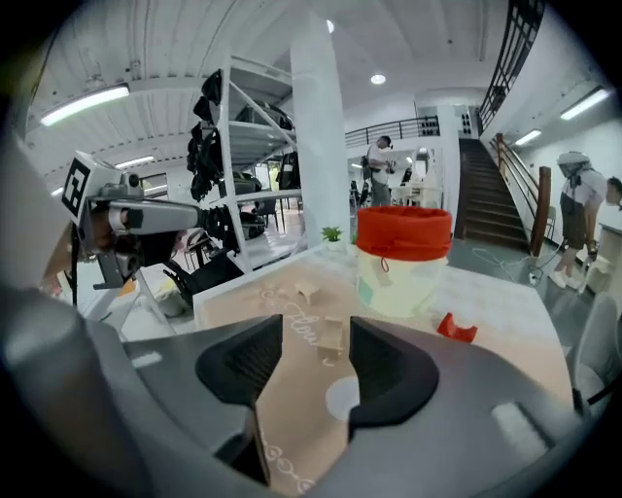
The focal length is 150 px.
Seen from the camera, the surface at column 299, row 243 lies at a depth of 109.2 cm.
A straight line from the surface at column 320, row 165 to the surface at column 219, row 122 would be 61.6 cm long.
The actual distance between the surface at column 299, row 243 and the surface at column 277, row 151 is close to 87.3 cm.
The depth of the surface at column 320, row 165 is 79.2 cm.
